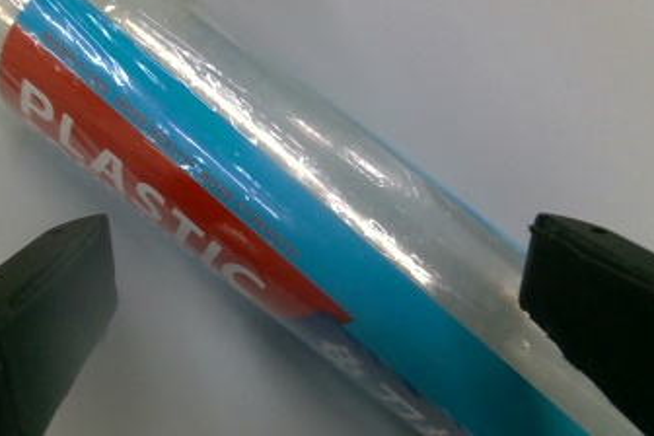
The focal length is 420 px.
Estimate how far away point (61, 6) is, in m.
0.11
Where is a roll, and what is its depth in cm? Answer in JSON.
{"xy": [255, 211], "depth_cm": 11.1}
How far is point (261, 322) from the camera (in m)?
0.14
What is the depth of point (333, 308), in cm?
11.3
